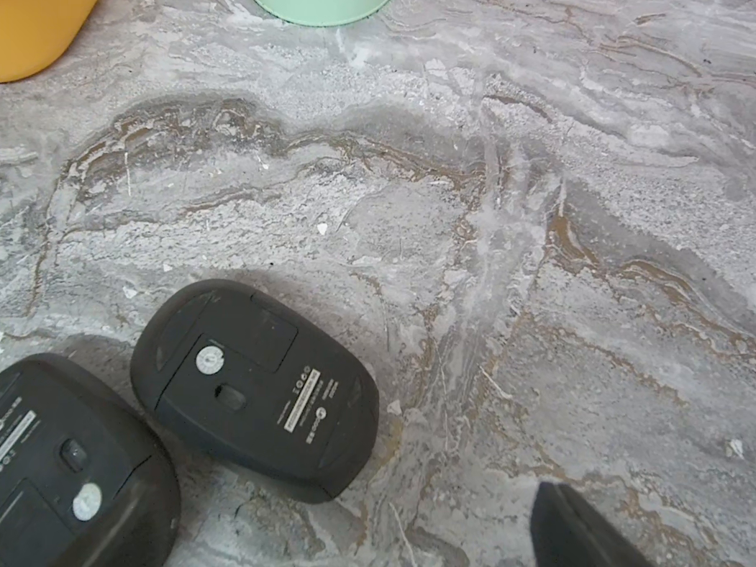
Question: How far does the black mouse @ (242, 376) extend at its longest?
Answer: 3.9 inches

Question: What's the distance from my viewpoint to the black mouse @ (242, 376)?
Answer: 7.3 inches

